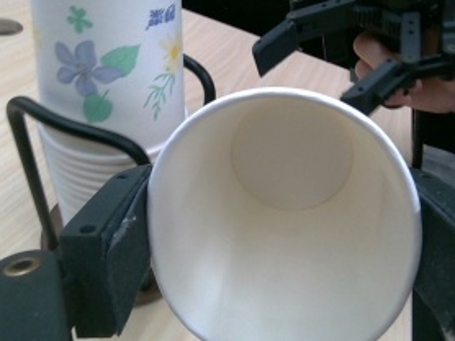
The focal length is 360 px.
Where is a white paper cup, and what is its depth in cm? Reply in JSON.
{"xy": [285, 220], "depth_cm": 13.4}
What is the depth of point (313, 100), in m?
0.075
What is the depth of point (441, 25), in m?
0.218
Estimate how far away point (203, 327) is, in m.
0.089
